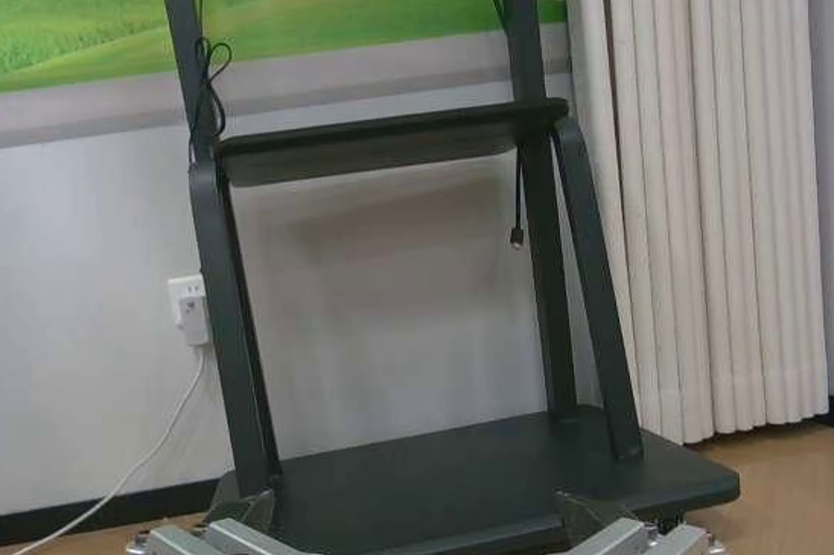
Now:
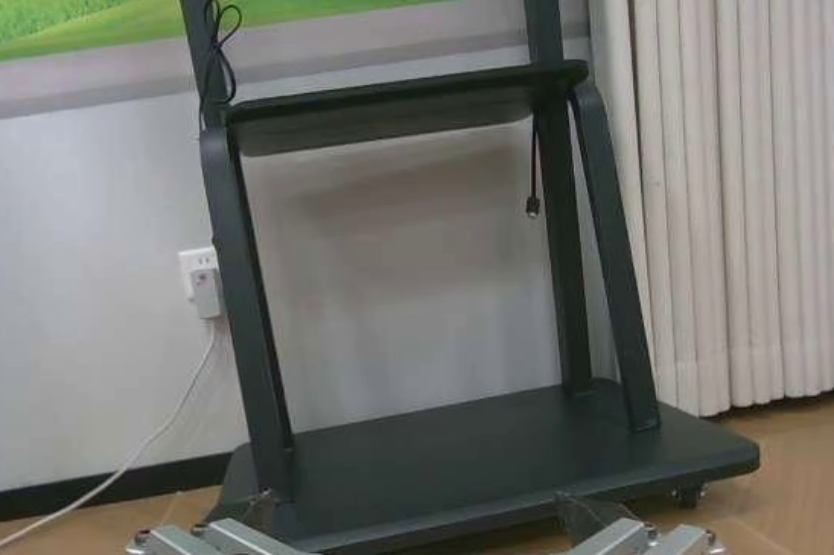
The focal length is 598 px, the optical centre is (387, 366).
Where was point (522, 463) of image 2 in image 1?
[506, 491]
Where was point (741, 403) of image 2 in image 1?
[725, 430]
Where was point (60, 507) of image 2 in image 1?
[46, 533]
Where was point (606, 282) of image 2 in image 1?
[588, 312]
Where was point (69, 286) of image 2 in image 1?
[58, 313]
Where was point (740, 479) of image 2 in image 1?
[721, 509]
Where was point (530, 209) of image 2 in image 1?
[514, 239]
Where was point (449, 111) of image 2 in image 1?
[434, 145]
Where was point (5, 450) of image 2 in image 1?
out of view
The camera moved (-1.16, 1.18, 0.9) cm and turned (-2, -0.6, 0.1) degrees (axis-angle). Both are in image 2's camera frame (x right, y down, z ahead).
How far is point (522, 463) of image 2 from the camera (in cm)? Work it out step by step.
Same point in image 1: (506, 491)
Lens distortion: small
With the camera's turn undone = (506, 491) rotated by (2, 0.6, -0.1) degrees = (512, 469)
Parallax in x = 512 - 522 = -10 px
Pixels from centre = 512 - 387 = 125 px
Depth = (focal length · move right - pixels from centre · move ahead) / parallax = (598 · (-1.16) - 125 · 0.9) / (-10) = (-693.68 - 112.5) / (-10) = -806.18 / (-10) = 80.6 cm
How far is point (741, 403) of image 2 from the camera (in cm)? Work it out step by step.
Same point in image 1: (725, 430)
Lens distortion: small
With the camera's turn undone = (725, 430) rotated by (2, 0.6, -0.1) degrees = (732, 409)
Parallax in x = 732 - 741 = -9 px, too small to triangulate
Depth ≈ 102.0 cm
